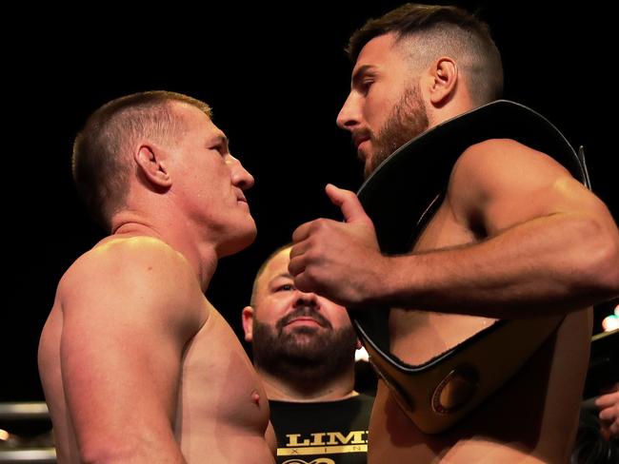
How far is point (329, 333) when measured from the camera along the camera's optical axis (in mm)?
2797

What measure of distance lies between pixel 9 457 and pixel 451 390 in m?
1.43

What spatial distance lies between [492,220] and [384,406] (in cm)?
42

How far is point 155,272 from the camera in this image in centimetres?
136

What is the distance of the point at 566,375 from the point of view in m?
1.34

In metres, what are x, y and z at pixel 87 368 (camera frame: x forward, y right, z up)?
(1.23, -0.29, -0.18)

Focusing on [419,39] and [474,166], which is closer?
[474,166]

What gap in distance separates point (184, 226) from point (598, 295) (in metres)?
0.78

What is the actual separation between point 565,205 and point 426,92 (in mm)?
583

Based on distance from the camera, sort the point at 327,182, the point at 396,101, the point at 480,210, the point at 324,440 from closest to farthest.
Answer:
the point at 480,210 → the point at 396,101 → the point at 324,440 → the point at 327,182

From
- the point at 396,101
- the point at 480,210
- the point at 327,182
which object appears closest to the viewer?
the point at 480,210

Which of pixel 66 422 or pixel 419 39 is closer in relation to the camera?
pixel 66 422

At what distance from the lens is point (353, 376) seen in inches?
113

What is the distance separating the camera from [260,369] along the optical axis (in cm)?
284

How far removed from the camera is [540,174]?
126 cm

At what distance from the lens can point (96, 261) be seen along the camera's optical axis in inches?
54.0

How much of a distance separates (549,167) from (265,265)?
1.82m

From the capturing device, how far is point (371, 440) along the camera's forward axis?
152cm

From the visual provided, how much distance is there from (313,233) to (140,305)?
268mm

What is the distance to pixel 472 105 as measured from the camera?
1715 mm

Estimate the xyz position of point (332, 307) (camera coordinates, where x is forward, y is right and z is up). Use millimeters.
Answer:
(2844, 71, -231)

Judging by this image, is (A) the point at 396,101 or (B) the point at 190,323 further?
(A) the point at 396,101

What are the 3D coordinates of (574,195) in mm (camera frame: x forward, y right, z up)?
(1205, 343, 47)
